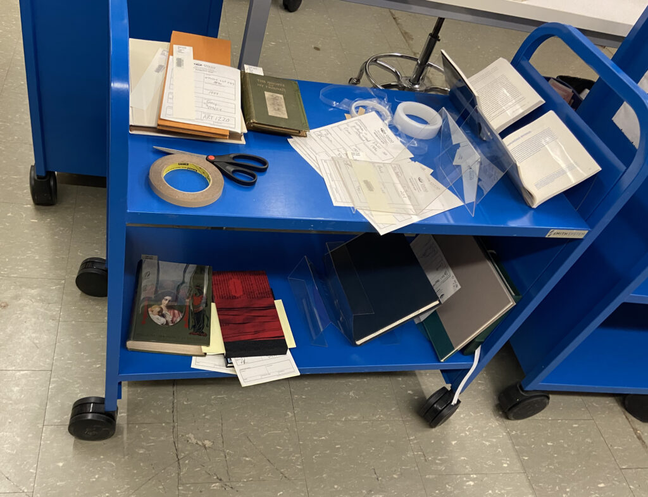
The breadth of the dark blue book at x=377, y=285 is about 0.2 m.
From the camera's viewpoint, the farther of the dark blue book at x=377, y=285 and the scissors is the dark blue book.
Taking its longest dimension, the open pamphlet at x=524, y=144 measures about 0.3 m.
